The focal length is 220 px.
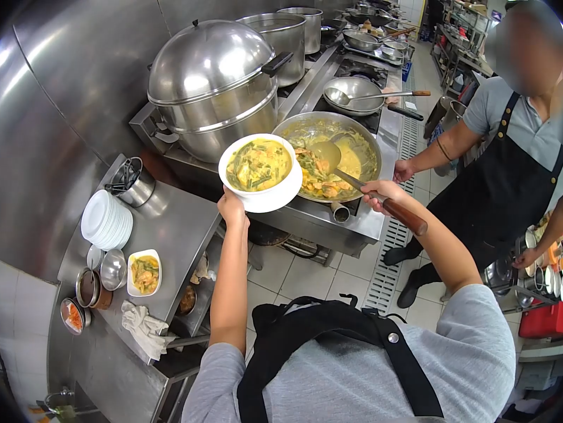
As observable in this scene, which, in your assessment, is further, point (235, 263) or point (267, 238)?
point (267, 238)

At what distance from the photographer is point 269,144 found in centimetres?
50.5

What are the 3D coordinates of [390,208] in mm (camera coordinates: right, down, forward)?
(209, -6, 377)

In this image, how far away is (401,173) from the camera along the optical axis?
2.692 ft

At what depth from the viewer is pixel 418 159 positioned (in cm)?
72.3

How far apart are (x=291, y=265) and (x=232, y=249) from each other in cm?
105.0

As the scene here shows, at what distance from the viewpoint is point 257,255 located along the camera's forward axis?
1439 millimetres

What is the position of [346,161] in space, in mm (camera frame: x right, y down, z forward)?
(228, -174, 721)

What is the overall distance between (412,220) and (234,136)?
56.3 centimetres

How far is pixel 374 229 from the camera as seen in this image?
0.641 metres

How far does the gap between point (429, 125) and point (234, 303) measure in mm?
2294

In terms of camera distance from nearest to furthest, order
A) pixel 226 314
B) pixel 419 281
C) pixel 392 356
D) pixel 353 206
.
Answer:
pixel 392 356, pixel 226 314, pixel 353 206, pixel 419 281

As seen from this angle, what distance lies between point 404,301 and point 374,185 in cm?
119.5

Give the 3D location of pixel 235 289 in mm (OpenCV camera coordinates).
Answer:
(-90, 152, 399)

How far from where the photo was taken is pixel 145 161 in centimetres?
84.6

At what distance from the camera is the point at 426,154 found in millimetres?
676

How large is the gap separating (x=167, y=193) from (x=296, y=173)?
1.719 feet

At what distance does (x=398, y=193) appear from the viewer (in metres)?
0.389

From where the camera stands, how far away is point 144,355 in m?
0.474

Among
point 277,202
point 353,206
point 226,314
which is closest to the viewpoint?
point 226,314

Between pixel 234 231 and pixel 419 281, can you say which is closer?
pixel 234 231

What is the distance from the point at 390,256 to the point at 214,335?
1368mm

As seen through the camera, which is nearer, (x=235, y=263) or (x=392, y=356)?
(x=392, y=356)
